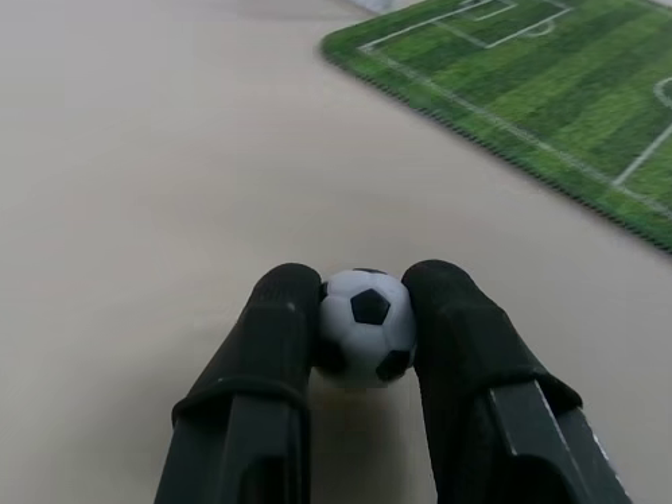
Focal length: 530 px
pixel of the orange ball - Not in this picture.
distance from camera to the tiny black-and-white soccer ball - 87 millimetres.
